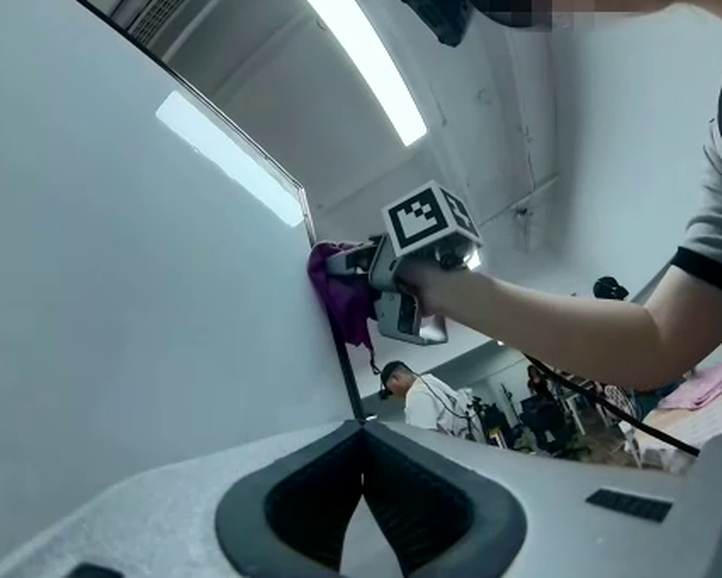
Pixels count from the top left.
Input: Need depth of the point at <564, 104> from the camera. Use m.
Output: Depth: 1.71 m.
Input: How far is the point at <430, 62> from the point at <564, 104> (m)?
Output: Around 1.34 m, point to point.
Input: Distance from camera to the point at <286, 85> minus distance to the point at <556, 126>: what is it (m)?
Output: Estimated -0.43 m.
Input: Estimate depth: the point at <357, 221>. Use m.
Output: About 2.90 m from the camera.
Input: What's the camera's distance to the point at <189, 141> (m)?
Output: The point at <189, 141> sits about 0.24 m away.
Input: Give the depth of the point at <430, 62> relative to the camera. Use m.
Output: About 1.60 m from the camera.
